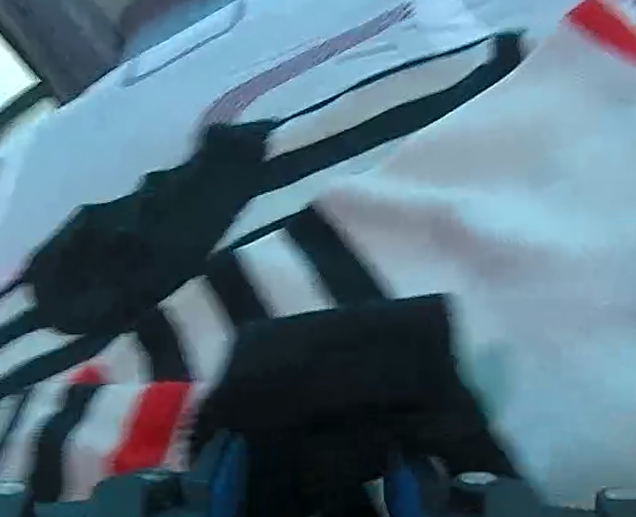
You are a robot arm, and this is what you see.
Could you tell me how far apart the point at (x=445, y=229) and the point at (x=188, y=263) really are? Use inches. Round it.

Around 5 inches.

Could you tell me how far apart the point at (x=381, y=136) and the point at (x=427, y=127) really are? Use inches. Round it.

Around 1 inch.

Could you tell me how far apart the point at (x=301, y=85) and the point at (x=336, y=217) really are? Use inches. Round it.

Around 5 inches.

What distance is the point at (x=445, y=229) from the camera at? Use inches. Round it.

Around 8 inches.

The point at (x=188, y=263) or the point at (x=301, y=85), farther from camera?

The point at (x=301, y=85).

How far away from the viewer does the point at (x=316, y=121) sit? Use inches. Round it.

Around 12 inches.

